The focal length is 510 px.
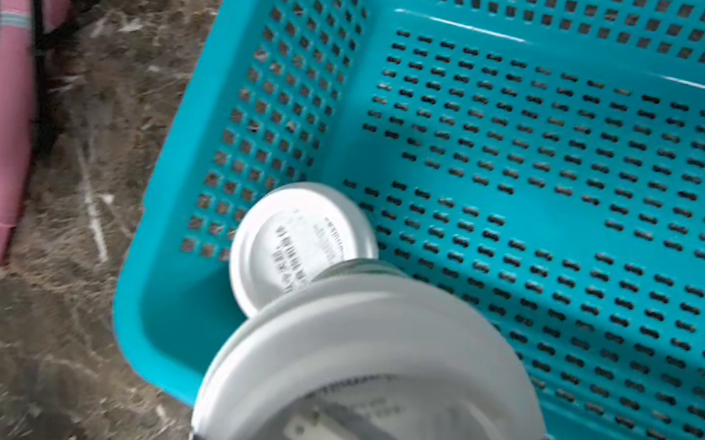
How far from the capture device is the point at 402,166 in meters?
0.313

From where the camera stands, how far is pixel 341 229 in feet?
0.777

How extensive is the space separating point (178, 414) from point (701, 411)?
0.296m

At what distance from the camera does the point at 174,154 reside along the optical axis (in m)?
0.235

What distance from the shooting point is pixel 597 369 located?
10.91 inches

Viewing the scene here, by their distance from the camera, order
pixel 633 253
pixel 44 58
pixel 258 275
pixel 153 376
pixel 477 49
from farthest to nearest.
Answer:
pixel 44 58
pixel 477 49
pixel 633 253
pixel 258 275
pixel 153 376

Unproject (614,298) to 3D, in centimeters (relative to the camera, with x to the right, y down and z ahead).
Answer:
(14.1, 3.9, 27.6)

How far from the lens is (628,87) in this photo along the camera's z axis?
286 millimetres

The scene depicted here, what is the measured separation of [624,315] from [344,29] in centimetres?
21.8

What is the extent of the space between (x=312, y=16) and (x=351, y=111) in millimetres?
68

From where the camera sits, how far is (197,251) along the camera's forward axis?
0.253 metres

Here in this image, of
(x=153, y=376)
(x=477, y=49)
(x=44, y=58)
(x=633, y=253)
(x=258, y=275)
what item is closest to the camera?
(x=153, y=376)

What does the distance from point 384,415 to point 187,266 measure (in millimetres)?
174

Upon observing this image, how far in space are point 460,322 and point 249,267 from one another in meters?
0.165

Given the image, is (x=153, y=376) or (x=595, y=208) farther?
(x=595, y=208)

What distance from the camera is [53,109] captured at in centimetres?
38.9

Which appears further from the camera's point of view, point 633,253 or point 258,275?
point 633,253

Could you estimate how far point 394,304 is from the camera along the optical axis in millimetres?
98

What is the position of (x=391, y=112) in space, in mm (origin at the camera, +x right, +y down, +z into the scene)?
(25, -64, 320)

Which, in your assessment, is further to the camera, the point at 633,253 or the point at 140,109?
the point at 140,109

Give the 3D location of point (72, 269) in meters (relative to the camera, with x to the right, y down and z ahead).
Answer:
(-0.196, 0.031, 0.366)

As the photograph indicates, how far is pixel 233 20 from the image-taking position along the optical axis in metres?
0.238

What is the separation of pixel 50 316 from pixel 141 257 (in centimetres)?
18.2
